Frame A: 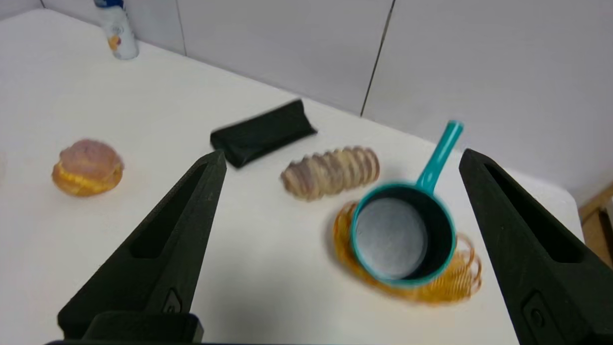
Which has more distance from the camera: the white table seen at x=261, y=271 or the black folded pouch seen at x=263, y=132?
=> the black folded pouch
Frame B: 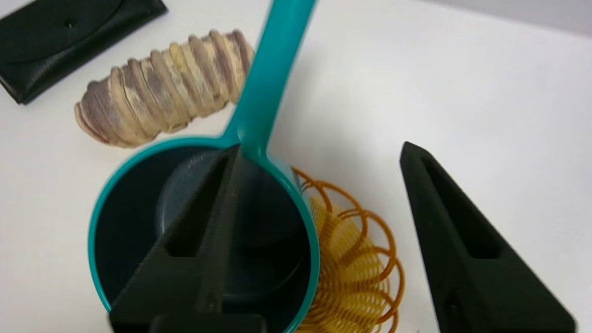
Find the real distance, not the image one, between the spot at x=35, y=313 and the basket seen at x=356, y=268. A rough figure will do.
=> 24cm
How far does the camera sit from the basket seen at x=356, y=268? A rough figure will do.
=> 22cm
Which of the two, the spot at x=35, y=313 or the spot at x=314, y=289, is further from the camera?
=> the spot at x=35, y=313
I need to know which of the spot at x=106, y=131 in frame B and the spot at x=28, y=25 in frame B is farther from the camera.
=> the spot at x=28, y=25 in frame B
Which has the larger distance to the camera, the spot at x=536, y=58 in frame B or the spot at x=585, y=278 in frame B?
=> the spot at x=536, y=58 in frame B
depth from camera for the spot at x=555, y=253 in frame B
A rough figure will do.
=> 25cm
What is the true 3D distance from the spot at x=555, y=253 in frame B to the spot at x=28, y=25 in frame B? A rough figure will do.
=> 49cm
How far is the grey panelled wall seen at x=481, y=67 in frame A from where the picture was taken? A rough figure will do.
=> 48cm
